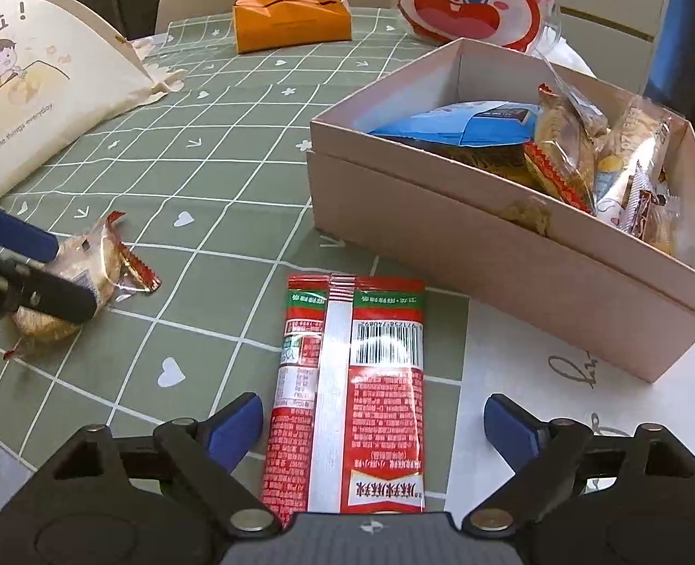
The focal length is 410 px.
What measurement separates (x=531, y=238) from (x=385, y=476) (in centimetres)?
10.5

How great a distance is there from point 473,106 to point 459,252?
0.434ft

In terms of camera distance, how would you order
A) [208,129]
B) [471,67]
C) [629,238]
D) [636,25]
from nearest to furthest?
[629,238], [471,67], [208,129], [636,25]

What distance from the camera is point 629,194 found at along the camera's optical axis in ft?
0.56

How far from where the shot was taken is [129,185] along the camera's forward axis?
276mm

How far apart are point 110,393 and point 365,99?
0.20 metres

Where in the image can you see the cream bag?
(13, 95)

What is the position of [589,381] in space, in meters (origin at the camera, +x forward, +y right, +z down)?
(0.155, 0.108, 0.043)

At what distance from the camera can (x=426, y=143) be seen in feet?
0.66

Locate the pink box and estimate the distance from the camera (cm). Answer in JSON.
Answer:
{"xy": [476, 258], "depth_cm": 17.1}

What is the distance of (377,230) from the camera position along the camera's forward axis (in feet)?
0.65

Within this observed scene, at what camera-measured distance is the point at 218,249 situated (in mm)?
219

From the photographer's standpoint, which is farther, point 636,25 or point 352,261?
point 636,25

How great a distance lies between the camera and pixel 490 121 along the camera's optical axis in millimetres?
197

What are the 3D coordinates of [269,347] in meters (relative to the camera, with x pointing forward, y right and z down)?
(0.176, -0.034, 0.028)

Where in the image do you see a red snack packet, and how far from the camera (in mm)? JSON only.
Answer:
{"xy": [357, 383], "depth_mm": 151}

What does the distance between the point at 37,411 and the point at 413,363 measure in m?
0.19

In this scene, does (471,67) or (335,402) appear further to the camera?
(471,67)

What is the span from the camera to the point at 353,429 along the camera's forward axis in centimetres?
14.0

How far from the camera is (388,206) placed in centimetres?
18.2
